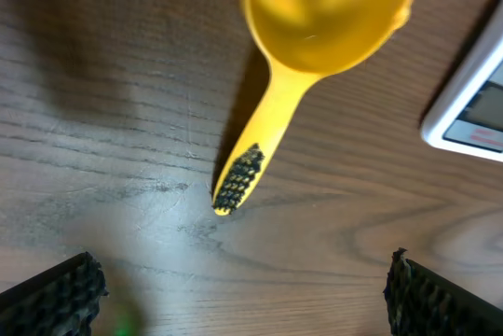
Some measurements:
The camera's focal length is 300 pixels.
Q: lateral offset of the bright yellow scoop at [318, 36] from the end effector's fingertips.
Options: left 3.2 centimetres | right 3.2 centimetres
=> right 3.2 centimetres
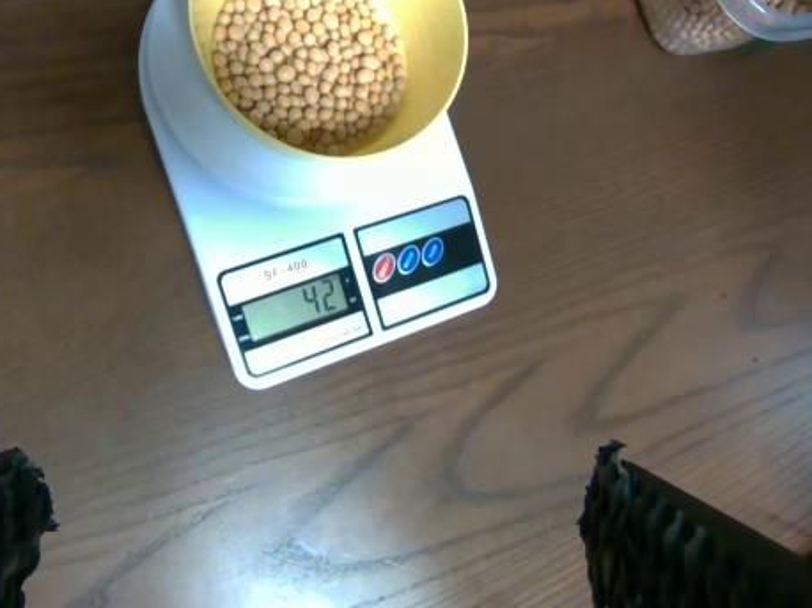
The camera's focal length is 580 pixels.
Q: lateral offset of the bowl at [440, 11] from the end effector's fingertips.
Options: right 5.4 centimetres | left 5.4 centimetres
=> right 5.4 centimetres
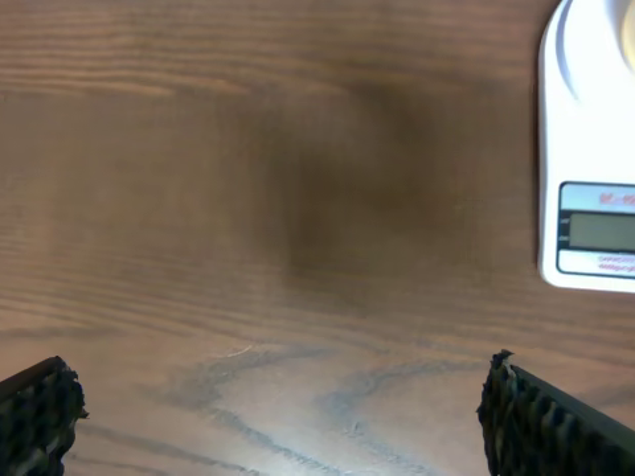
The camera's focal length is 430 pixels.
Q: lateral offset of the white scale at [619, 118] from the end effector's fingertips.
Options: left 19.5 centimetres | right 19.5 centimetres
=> right 19.5 centimetres
